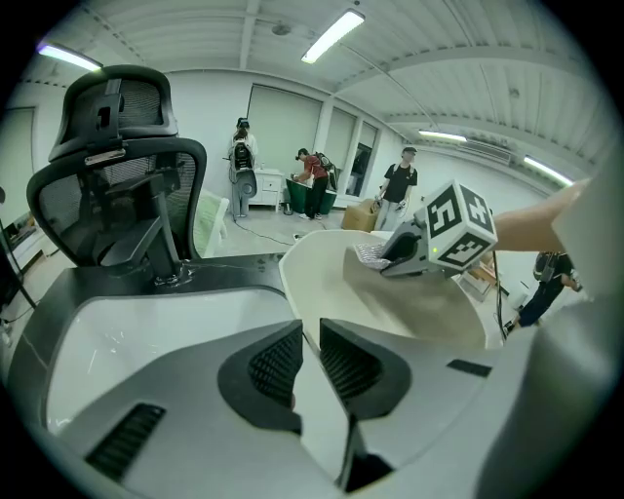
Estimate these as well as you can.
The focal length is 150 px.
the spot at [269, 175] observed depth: 2.493 m.
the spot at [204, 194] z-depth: 0.618 m.
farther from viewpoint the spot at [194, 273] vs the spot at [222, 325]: The spot at [194, 273].
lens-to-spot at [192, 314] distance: 0.188 m.
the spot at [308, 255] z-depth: 0.225 m.
